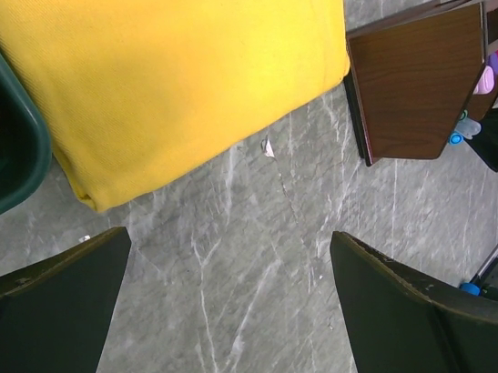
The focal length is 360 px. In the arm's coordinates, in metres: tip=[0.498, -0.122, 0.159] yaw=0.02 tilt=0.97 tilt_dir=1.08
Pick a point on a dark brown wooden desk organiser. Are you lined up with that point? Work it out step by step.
Dark brown wooden desk organiser: pixel (417, 58)
Going straight down, the gripper lands at: (126, 205)
Error right in the picture: about 0.231 m
Error up in the picture: about 0.126 m
Picture right, in the arm's axes = (cos(yaw), sin(yaw)) = (cos(0.02), sin(0.02)) = (1.000, 0.020)
Picture up, in the arm's axes = (-sin(yaw), cos(yaw)) = (-0.020, 1.000)
Move = error right * picture right + error up * picture up = 0.231 * (1.000, 0.020) + 0.126 * (-0.020, 1.000) = (0.228, 0.131) m
Goal = tip + move = (0.498, -0.122) + (0.228, 0.131) = (0.726, 0.009) m
Distance to move = sqrt(0.228^2 + 0.131^2) = 0.263 m
Lined up (within 0.02 m)? 0.263 >= 0.02, so no
